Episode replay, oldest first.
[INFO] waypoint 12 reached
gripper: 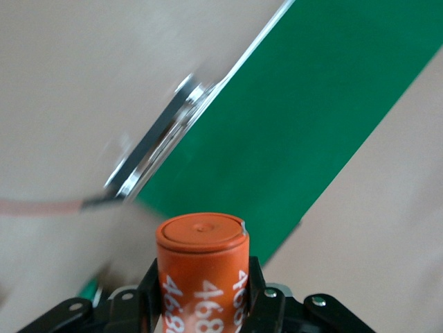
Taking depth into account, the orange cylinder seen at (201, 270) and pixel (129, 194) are 6 inches apart.
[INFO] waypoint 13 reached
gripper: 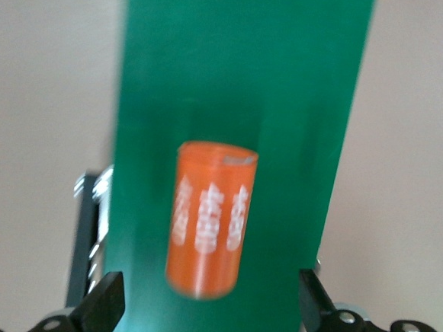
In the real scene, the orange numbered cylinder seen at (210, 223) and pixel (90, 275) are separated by 4 inches, point to point.
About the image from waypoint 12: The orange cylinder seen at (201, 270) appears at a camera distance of 4 inches.
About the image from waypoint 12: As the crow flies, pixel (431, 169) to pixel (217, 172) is 14 inches.
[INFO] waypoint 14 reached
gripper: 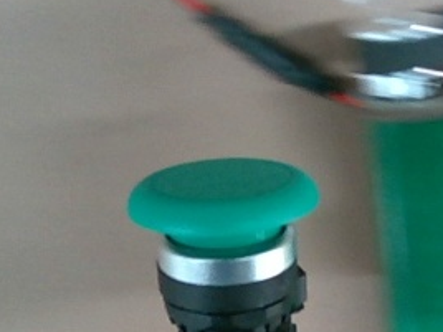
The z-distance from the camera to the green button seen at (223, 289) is 5 inches.
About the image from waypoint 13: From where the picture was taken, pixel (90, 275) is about 8 inches away.
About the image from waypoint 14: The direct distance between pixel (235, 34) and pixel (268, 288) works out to 6 inches.
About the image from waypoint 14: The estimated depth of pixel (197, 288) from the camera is 5 inches.
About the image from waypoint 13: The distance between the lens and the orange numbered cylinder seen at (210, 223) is 6 inches.
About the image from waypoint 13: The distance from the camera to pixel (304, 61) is 7 inches.
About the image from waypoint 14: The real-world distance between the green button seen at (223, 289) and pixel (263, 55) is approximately 6 inches.
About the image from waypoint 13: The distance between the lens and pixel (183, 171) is 6 inches.
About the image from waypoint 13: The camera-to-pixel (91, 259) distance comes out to 8 inches.
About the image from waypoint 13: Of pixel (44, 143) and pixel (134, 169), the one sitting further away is pixel (44, 143).
